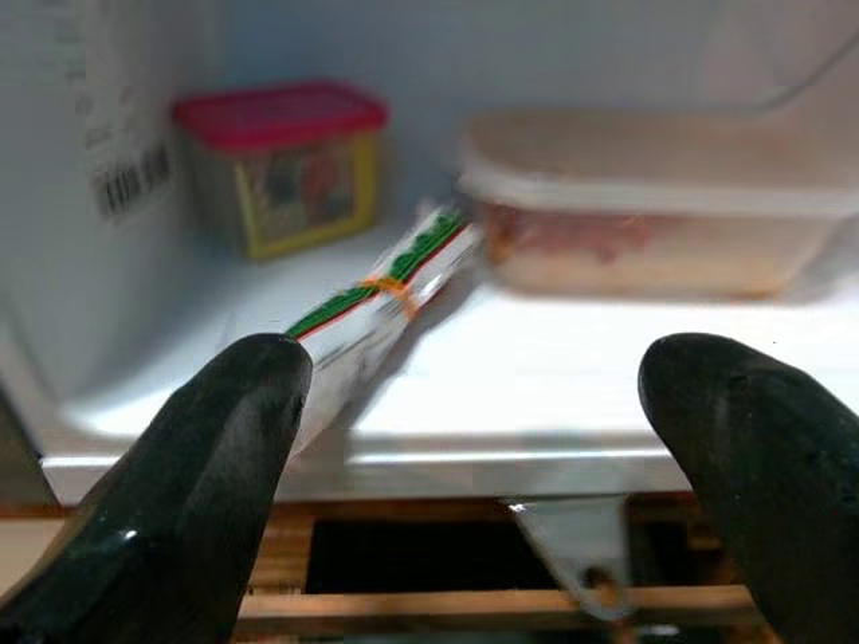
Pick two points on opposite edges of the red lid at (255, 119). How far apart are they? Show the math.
Physical span ≈ 8.8 cm
Edges: (187, 128), (381, 103)
Span in the image = √((381 - 187)² + (128 - 103)²) = 196 px
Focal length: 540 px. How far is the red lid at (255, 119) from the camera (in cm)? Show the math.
Distance = focal length · physical span / span in the image = 540 · 8.8 / 196 = 24.2 cm
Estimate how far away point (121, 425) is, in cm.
17.3
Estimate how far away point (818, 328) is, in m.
0.233
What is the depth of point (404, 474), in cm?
17.4
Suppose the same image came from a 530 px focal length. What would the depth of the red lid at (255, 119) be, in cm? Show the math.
Distance = focal length · physical span / span in the image = 530 · 8.8 / 196 = 23.8 cm
